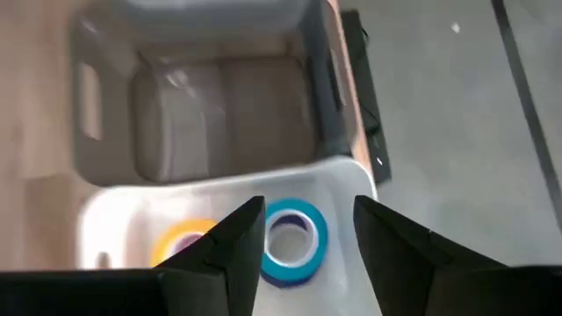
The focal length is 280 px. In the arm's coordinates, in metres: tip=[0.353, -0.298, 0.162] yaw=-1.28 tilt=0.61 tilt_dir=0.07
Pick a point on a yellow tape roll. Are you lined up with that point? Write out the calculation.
Yellow tape roll: pixel (190, 227)
Spot straight below the gripper: (277, 216)
Error right in the image ≈ -0.065 m
Error up in the image ≈ -0.009 m
Image right, in the arm's axes = (cos(yaw), sin(yaw)) = (cos(-1.28), sin(-1.28)) = (0.287, -0.958)
Image up, in the arm's axes = (-sin(yaw), cos(yaw)) = (0.958, 0.287)
Move = error right × image right + error up × image up = -0.065 × (0.287, -0.958) + (-0.009) × (0.958, 0.287) = (-0.027, 0.060) m
Goal = tip + move = (0.353, -0.298) + (-0.027, 0.060) = (0.326, -0.238) m
Distance to move = √((-0.027)² + 0.060²) = 0.066 m
Lined up (within 0.02 m)? 0.066 ≥ 0.02, so no
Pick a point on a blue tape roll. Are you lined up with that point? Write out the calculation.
Blue tape roll: pixel (285, 276)
Spot straight below the gripper: (277, 216)
Error right in the image ≈ 0.006 m
Error up in the image ≈ -0.043 m
Image right, in the arm's axes = (cos(yaw), sin(yaw)) = (cos(-1.28), sin(-1.28)) = (0.287, -0.958)
Image up, in the arm's axes = (-sin(yaw), cos(yaw)) = (0.958, 0.287)
Move = error right × image right + error up × image up = 0.006 × (0.287, -0.958) + (-0.043) × (0.958, 0.287) = (-0.039, -0.018) m
Goal = tip + move = (0.353, -0.298) + (-0.039, -0.018) = (0.314, -0.316) m
Distance to move = √((-0.039)² + (-0.018)²) = 0.043 m
Lined up (within 0.02 m)? 0.043 ≥ 0.02, so no
